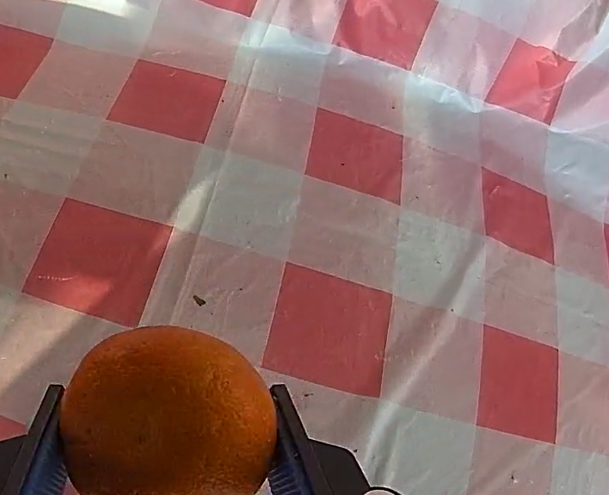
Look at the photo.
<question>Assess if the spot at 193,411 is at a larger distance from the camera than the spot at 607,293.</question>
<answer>No.</answer>
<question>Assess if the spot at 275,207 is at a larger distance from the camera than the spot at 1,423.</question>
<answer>Yes.</answer>
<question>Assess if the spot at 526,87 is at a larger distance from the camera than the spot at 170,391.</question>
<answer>Yes.</answer>
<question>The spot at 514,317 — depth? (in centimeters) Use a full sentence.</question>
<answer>The camera's distance to the spot at 514,317 comes out to 28.7 centimeters.</answer>
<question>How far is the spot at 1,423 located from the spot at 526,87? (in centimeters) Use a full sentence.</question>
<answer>The estimated distance from the spot at 526,87 to the spot at 1,423 is 37.3 centimeters.</answer>
